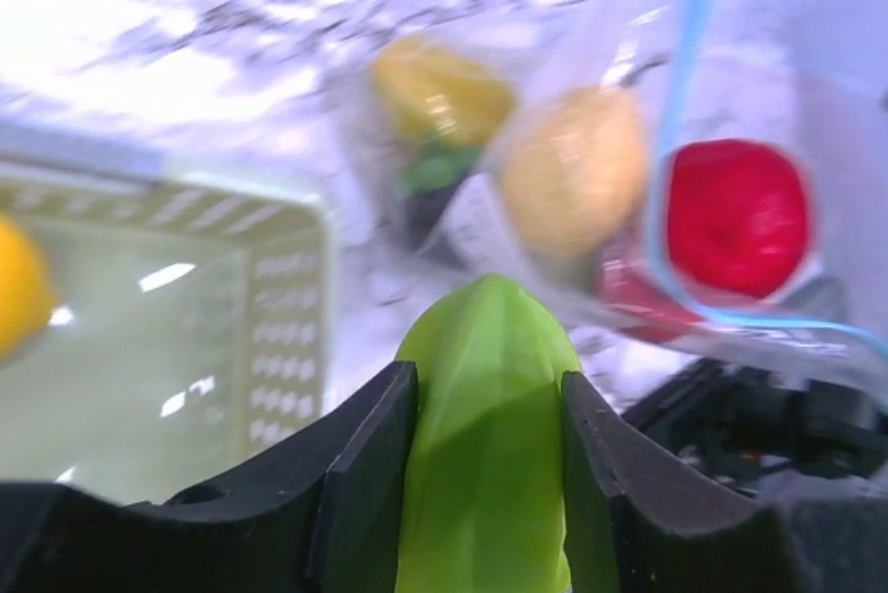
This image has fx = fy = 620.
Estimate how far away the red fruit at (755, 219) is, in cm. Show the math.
Real size ~ 5.8 cm
Edge pixels: (669, 212), (809, 224)
Apparent size = sqrt((809 - 669)**2 + (224 - 212)**2) = 141 px
Distance from the camera = focal length * real size / apparent size = 620 * 5.8 / 141 = 25.5 cm
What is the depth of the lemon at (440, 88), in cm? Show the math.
Real size ~ 4.7 cm
Edge pixels: (415, 141), (457, 55)
Apparent size = sqrt((457 - 415)**2 + (141 - 55)**2) = 96 px
Distance from the camera = focal length * real size / apparent size = 620 * 4.7 / 96 = 30.4 cm
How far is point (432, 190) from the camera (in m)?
0.30
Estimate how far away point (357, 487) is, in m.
0.09
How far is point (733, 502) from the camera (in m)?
0.07
